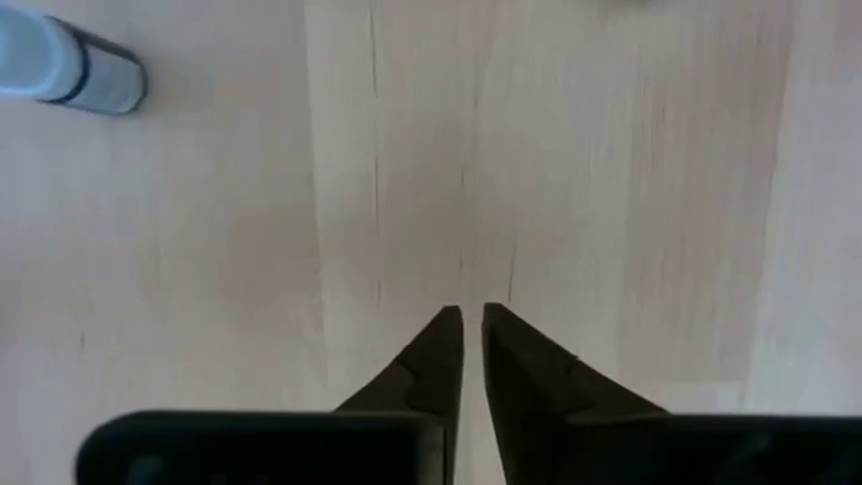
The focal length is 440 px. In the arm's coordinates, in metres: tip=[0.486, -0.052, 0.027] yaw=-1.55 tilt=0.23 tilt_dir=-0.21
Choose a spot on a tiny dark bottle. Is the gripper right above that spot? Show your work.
Tiny dark bottle: pixel (81, 70)
Where the gripper would land: (463, 298)
Gap right in the image ≈ -0.089 m
Gap up in the image ≈ 0.060 m
Image right, in the arm's axes = (cos(yaw), sin(yaw)) = (cos(-1.55), sin(-1.55)) = (0.021, -1.000)
Image up, in the arm's axes = (-sin(yaw), cos(yaw)) = (1.000, 0.021)
Move = gap right × image right + gap up × image up = -0.089 × (0.021, -1.000) + 0.060 × (1.000, 0.021) = (0.058, 0.090) m
New position = tip + move = (0.486, -0.052) + (0.058, 0.090) = (0.544, 0.038) m
Length of the move = √(0.058² + 0.090²) = 0.107 m
Lined up (within 0.02 m)? 0.107 ≥ 0.02, so no
